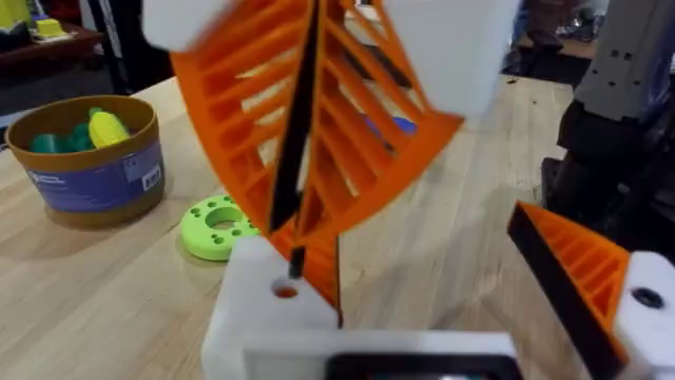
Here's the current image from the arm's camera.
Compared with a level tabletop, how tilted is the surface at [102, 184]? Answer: about 85 degrees
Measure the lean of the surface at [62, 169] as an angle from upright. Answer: about 6 degrees
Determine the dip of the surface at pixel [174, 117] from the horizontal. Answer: about 0 degrees
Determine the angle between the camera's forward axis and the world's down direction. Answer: about 54 degrees
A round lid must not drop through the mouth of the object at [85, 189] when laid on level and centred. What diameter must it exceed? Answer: about 5.3 inches
